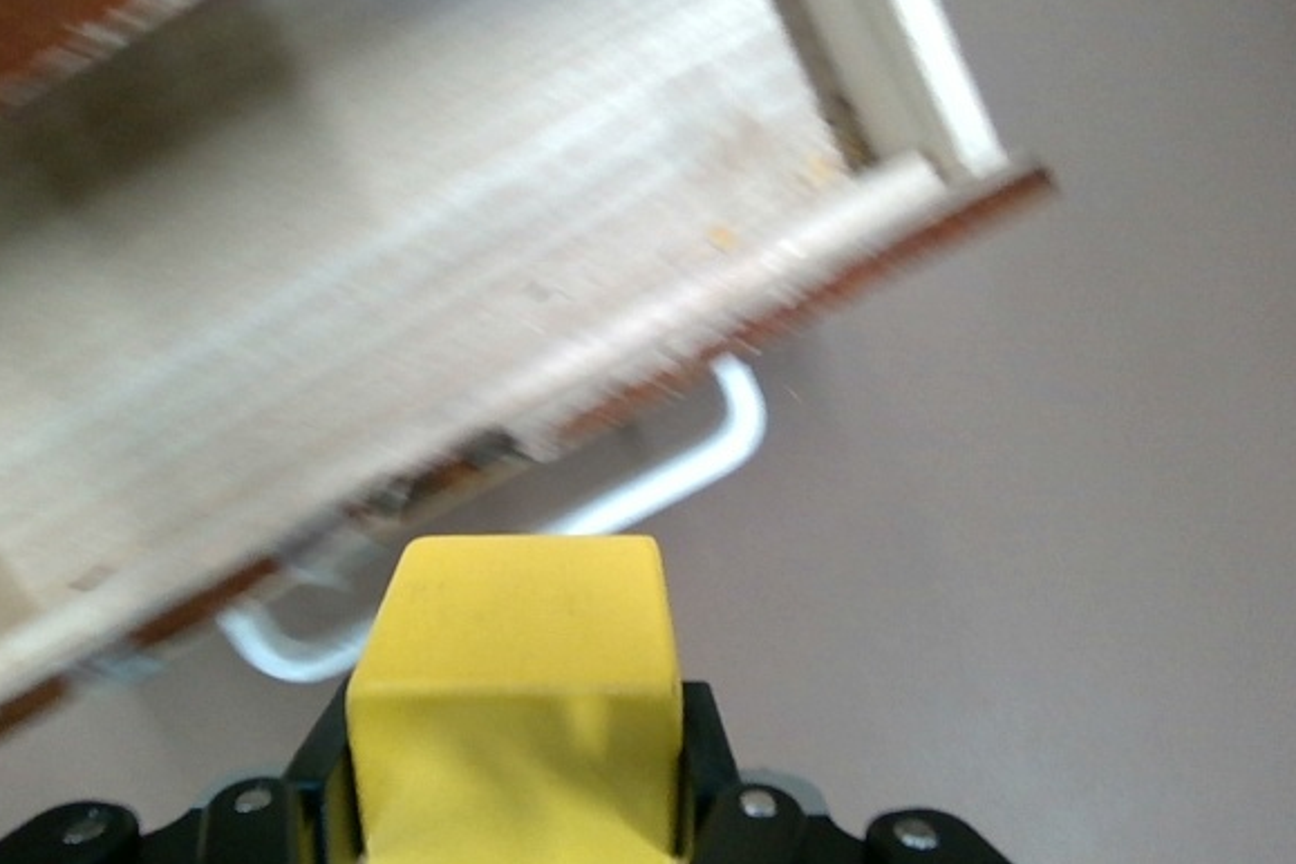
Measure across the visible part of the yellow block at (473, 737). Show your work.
Physical size ≈ 4.9 cm
Edge pixels: (350, 737), (681, 737)
Size in pixels = 681 − 350 = 331 px
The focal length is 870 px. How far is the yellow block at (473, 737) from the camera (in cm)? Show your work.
Depth = focal length × physical size / size in pixels = 870 × 4.9 / 331 = 12.9 cm
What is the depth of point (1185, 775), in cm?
42.7
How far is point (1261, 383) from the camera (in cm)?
40.4
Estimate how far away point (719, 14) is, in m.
0.258
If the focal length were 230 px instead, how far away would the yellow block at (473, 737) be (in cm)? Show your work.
Depth = focal length × physical size / size in pixels = 230 × 4.9 / 331 = 3.4 cm
